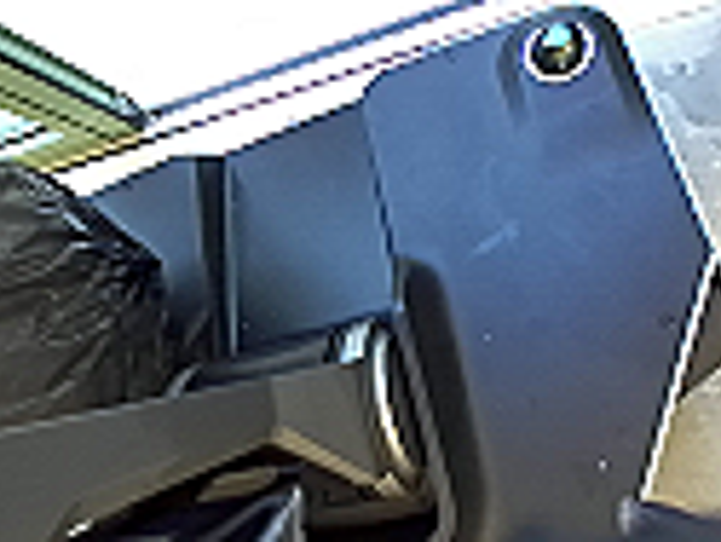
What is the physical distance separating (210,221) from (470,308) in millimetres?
288

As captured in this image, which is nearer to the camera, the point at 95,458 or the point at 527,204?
the point at 95,458

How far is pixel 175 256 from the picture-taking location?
1.766 ft

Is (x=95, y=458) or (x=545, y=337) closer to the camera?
(x=95, y=458)

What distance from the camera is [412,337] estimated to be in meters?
0.41

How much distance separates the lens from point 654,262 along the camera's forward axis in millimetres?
374

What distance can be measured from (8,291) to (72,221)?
2.74 inches

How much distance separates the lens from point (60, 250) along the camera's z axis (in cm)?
36.1

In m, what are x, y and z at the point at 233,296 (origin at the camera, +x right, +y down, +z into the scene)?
(-0.126, 0.026, 0.530)

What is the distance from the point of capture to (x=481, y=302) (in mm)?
407

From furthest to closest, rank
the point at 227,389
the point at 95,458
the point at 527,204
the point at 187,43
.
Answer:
the point at 187,43 → the point at 527,204 → the point at 227,389 → the point at 95,458

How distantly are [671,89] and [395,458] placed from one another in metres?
0.59

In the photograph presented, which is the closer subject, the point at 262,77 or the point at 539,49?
the point at 539,49

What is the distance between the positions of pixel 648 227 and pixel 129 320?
39.2 cm

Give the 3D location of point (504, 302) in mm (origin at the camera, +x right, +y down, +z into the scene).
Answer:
(113, 25, 402)

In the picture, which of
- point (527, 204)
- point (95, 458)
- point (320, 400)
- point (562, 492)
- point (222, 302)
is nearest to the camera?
point (95, 458)

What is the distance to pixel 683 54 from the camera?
0.64 meters

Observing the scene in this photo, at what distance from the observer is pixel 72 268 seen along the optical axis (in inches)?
14.28

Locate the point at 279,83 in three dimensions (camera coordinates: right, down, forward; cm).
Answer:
(-12.9, -30.2, 84.7)

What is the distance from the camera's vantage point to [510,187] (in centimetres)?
42.1

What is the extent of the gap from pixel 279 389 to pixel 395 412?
0.326 feet

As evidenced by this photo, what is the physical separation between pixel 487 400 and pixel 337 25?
61.4 centimetres

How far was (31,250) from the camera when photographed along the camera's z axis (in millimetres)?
346
